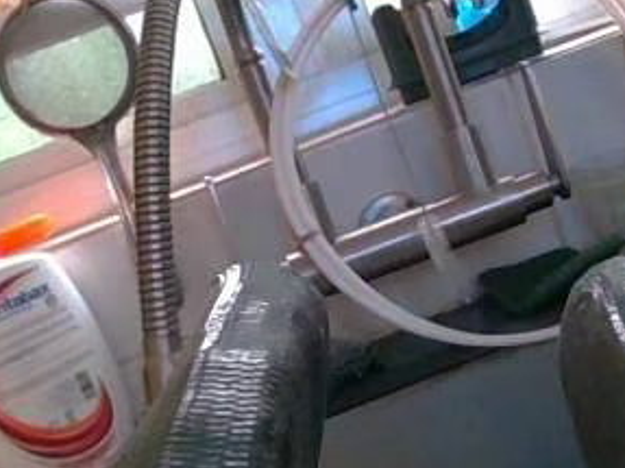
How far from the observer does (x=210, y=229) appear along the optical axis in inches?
19.78

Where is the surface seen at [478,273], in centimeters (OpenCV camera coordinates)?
(9.9, 2.3, 50.4)

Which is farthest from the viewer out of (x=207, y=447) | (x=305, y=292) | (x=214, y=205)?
(x=214, y=205)

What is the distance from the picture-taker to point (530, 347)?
0.458 m

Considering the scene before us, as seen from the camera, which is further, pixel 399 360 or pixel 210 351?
pixel 399 360

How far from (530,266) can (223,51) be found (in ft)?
0.802

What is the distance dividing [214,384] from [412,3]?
42.2 centimetres

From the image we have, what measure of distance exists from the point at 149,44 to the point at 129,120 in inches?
7.01

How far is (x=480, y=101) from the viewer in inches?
19.56

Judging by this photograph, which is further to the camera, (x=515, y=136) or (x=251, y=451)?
(x=515, y=136)

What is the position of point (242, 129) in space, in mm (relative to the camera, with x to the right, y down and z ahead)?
(-44, -69, 577)

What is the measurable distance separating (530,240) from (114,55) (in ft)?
0.870

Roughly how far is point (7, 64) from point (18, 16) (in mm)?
28

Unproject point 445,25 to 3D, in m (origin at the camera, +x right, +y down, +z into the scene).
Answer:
(0.081, -0.127, 0.518)

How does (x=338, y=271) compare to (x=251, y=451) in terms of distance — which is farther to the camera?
(x=338, y=271)

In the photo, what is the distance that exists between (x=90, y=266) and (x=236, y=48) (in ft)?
0.520

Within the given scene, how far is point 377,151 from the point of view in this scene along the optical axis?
1.677 ft

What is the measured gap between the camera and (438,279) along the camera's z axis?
0.490m

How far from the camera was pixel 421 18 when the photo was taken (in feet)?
1.529

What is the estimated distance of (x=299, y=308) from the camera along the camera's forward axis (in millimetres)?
89

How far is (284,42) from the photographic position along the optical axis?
1.599 ft

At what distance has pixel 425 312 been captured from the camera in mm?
495

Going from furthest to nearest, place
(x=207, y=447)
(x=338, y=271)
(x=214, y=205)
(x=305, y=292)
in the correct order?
(x=214, y=205) > (x=338, y=271) > (x=305, y=292) > (x=207, y=447)
